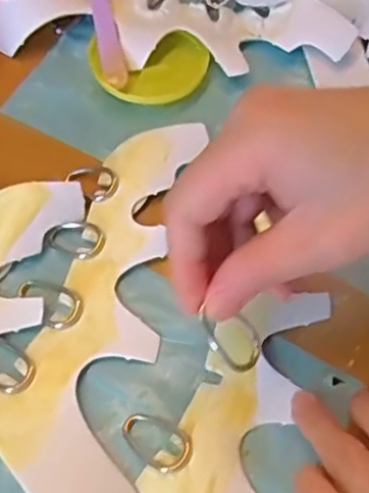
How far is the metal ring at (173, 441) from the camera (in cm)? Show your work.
Edges: (125, 421), (188, 463)
Physical size: about 3.4 cm
Apparent size = sqrt((188 - 125)^2 + (463 - 421)^2) = 76 px
Focal length: about 630 px
Distance = focal length * physical size / apparent size = 630 * 3.4 / 76 = 28.2 cm
